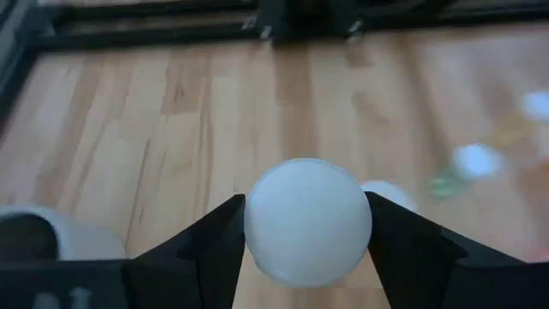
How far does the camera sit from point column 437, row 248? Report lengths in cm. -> Approximately 6.2 cm
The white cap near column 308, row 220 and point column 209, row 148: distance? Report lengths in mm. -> Approximately 221 mm
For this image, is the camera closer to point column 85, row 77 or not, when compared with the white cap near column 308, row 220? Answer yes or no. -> No
